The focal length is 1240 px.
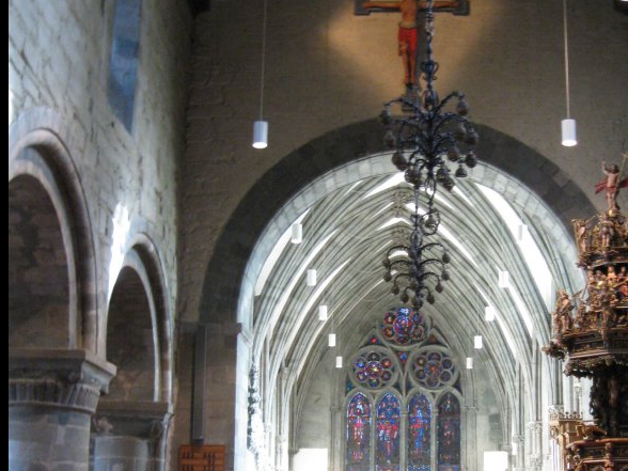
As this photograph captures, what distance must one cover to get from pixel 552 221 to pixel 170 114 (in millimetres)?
5318

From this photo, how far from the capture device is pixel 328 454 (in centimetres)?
3602

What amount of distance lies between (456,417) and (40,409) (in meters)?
25.9

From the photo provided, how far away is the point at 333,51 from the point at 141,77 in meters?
3.66

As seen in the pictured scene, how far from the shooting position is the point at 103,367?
12418 mm

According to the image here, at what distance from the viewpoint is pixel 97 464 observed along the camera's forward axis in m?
16.0

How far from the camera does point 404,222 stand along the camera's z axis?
97.7 feet

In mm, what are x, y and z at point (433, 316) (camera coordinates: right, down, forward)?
(3462, 2362, 36075)

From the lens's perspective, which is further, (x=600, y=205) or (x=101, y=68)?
(x=600, y=205)

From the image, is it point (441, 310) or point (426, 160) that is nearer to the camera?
point (426, 160)

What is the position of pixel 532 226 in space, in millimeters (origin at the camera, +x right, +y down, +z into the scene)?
(3699, -152, 20913)

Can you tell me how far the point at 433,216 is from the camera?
16.8 metres

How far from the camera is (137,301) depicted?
15.7 meters

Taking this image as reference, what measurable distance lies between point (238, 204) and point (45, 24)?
680 centimetres

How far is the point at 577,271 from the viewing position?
1805 cm

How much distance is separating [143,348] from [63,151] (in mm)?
5370

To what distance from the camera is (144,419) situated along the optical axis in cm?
1601

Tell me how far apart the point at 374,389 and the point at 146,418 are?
21.5 m

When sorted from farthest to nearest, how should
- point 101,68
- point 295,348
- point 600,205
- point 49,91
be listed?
point 295,348
point 600,205
point 101,68
point 49,91

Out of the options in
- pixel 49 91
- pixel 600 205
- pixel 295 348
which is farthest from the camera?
pixel 295 348

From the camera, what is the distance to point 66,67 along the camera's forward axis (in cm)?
1134

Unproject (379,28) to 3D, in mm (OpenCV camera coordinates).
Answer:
(926, -2904, 17592)

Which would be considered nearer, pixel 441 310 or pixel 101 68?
pixel 101 68
